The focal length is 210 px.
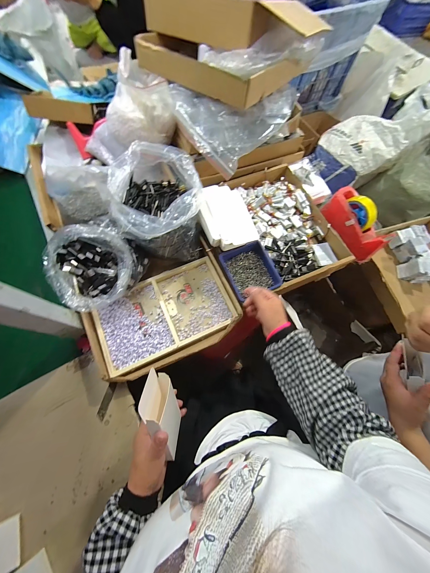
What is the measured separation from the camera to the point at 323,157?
1165mm

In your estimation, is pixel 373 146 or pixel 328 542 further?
pixel 373 146

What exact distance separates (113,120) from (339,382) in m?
0.803

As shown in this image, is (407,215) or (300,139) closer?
(300,139)

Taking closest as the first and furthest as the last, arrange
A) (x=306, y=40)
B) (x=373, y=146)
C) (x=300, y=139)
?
(x=306, y=40) < (x=300, y=139) < (x=373, y=146)

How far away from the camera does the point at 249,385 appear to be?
581 millimetres

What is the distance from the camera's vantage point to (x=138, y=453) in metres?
0.305

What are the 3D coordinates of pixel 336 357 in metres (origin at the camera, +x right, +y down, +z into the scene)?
(0.644, 0.376, 1.107)

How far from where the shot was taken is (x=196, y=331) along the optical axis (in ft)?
1.725

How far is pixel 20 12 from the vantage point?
41.74 inches

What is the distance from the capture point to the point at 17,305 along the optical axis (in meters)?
0.310

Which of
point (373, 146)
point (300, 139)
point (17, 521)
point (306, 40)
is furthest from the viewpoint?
point (373, 146)

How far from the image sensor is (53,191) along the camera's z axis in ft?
1.746

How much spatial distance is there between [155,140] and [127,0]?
0.874 m

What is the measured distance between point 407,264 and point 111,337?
101.7 cm

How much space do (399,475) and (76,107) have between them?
1019 millimetres

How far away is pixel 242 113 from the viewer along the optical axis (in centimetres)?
55.3

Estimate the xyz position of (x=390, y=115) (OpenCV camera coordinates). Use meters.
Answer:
(1.255, -1.220, 1.483)

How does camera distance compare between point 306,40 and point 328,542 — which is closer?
point 328,542

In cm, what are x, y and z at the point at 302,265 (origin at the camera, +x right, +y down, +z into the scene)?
(24.8, -5.9, 58.9)

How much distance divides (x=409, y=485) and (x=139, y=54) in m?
0.941

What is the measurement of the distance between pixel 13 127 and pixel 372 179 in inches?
64.60

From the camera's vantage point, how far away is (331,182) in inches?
44.69
